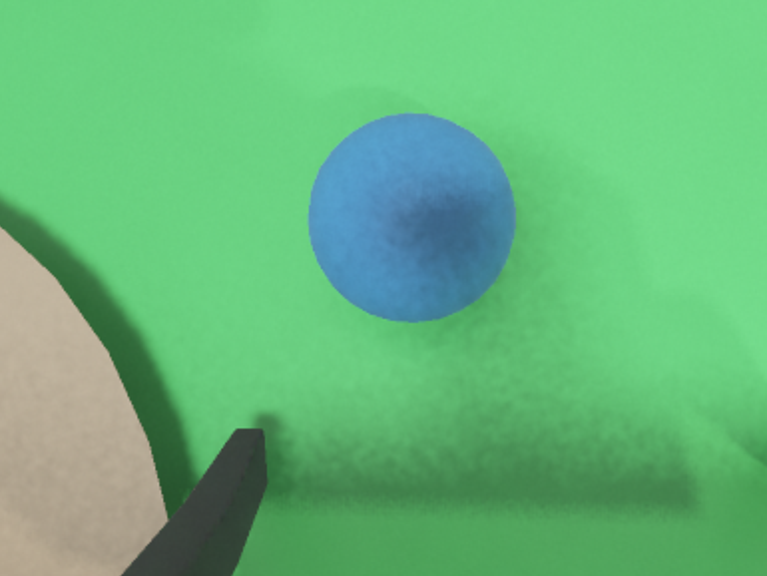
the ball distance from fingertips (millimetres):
53
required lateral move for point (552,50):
right
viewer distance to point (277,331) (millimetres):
144
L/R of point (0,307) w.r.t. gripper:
left
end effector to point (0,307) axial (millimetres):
13
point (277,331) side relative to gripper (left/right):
left
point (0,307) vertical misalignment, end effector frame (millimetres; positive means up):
27
